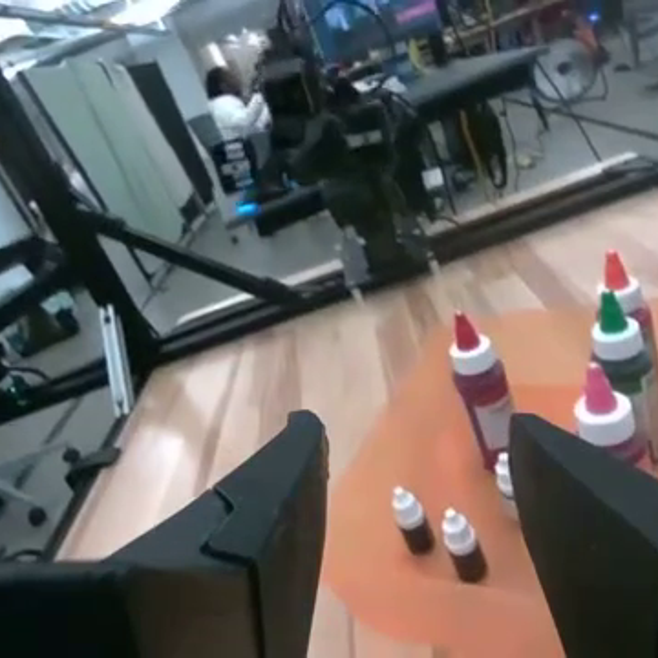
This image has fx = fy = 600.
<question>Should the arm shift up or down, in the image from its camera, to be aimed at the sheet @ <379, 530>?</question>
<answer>down</answer>
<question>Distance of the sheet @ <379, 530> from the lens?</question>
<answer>around 15.4 in</answer>
